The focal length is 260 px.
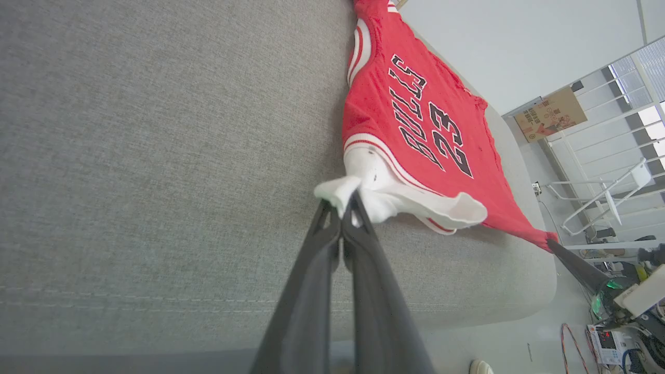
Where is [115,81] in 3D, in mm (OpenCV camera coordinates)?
(-121, -53, 135)

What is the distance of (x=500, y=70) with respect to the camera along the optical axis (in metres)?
1.335

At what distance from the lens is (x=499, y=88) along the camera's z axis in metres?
1.453

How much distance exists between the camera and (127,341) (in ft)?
0.404

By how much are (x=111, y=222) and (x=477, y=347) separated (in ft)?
3.722

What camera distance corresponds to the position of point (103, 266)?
119mm

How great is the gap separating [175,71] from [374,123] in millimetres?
142

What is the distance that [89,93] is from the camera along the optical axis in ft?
0.417

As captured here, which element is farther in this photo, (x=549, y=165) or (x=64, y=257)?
(x=549, y=165)

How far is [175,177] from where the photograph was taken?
0.474 feet

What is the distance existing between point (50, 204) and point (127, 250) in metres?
0.039

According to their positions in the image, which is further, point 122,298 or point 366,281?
point 122,298

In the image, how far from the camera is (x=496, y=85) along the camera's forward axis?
1433mm

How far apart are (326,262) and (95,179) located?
0.131 metres

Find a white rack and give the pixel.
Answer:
(607, 201)

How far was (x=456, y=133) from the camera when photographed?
36.7cm

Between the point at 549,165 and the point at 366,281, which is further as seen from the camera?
the point at 549,165

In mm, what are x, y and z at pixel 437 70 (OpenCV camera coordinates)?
(163, -169, 394)
